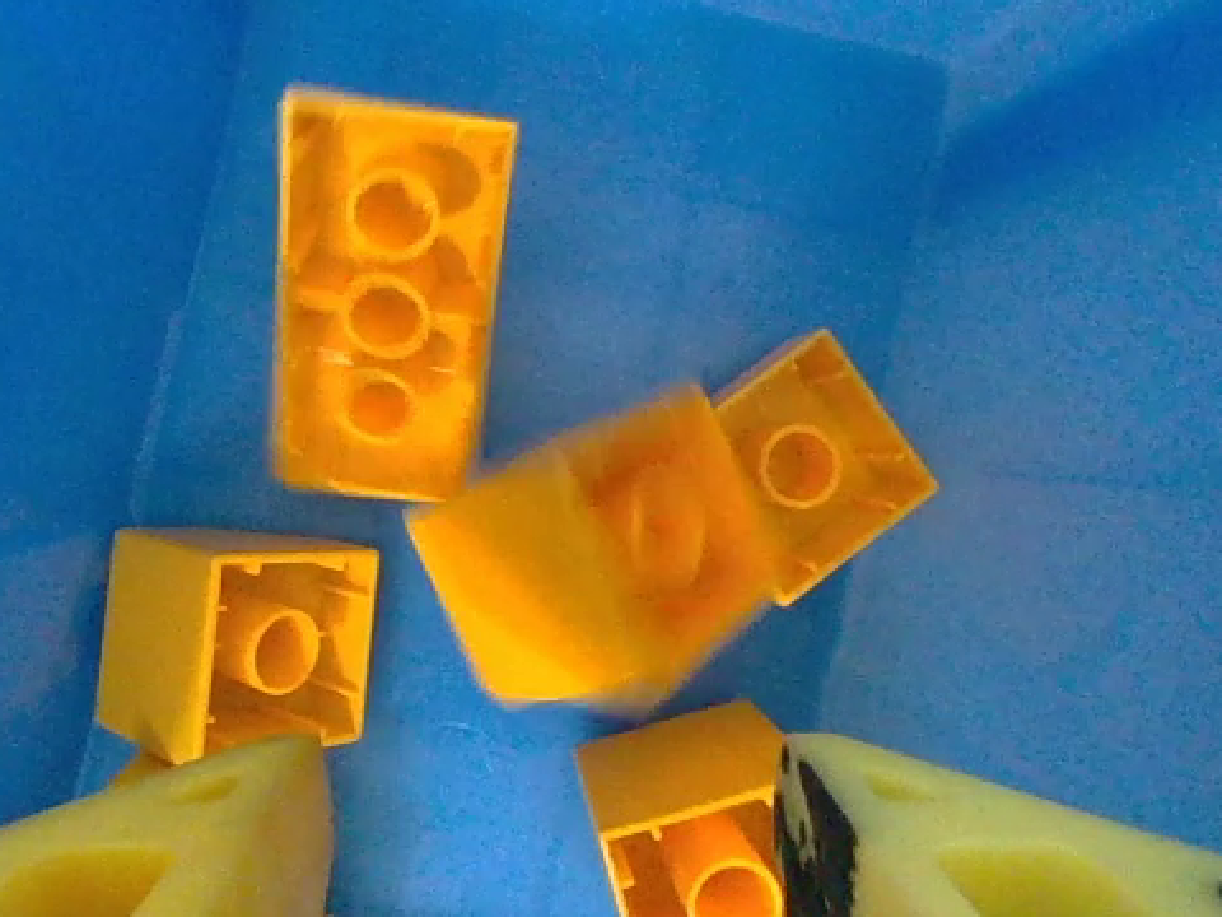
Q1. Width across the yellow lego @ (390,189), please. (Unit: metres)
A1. 0.032 metres.

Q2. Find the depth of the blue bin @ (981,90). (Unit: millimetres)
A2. 171 millimetres.

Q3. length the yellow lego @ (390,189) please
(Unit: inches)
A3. 2.3 inches.

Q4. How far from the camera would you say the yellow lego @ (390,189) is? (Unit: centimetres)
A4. 15.1 centimetres.

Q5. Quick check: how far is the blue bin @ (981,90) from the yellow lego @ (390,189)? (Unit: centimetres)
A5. 10.3 centimetres.

